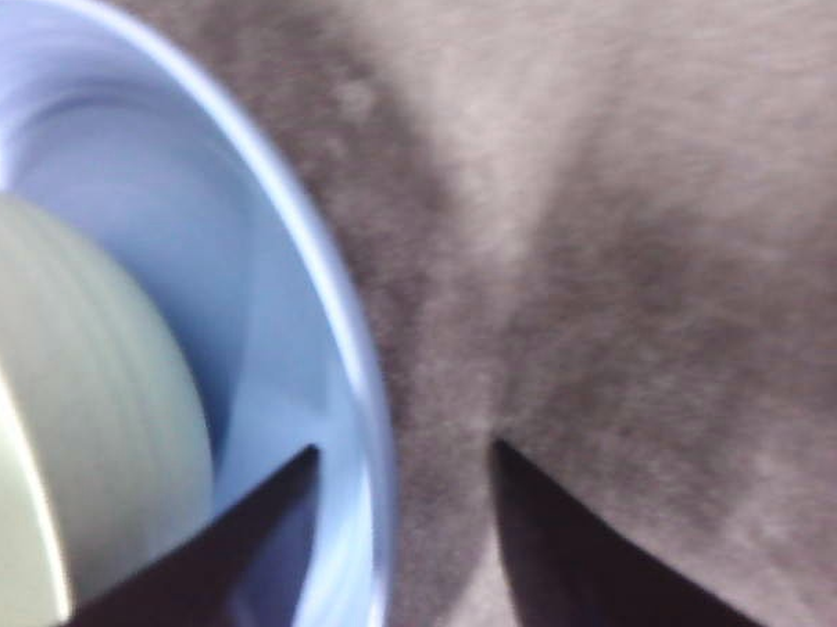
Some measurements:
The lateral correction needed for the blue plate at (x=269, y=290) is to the left.
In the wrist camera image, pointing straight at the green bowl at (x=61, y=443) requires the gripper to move up.
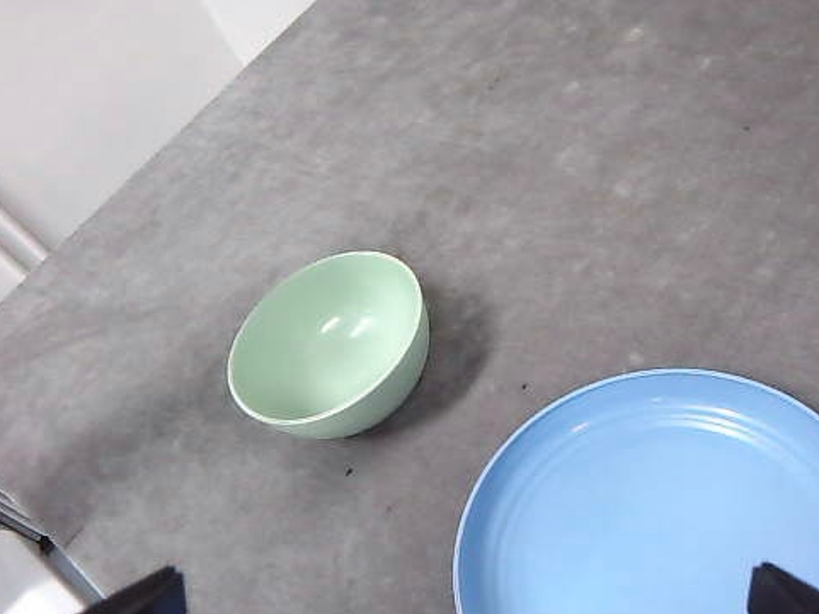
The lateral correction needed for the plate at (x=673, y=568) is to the right.
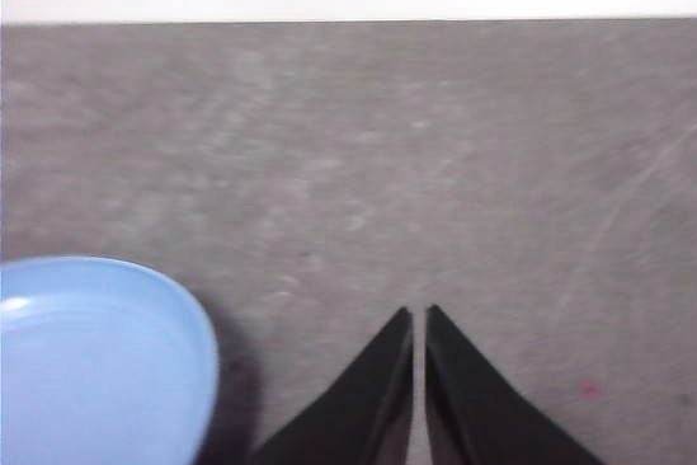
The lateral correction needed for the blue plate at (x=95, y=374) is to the left.
